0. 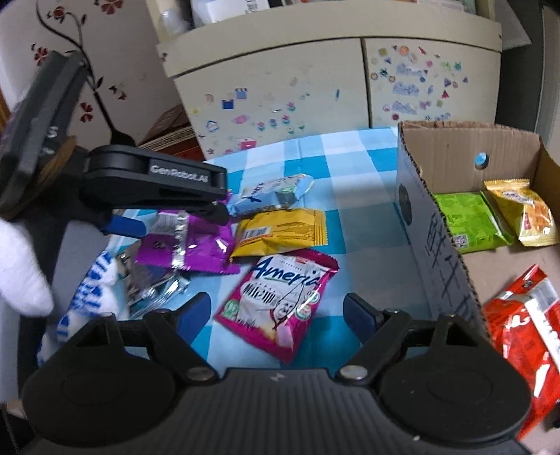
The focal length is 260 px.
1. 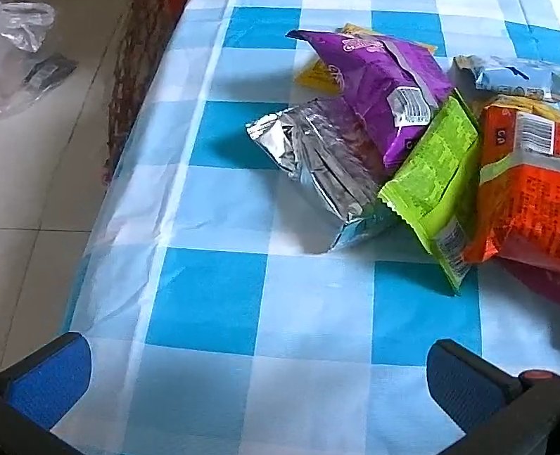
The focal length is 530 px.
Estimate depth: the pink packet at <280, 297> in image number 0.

181 millimetres

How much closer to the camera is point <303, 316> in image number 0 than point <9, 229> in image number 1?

459 millimetres

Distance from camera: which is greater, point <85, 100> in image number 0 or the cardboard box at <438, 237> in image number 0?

point <85, 100> in image number 0

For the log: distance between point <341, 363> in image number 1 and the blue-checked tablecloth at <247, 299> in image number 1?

56 millimetres

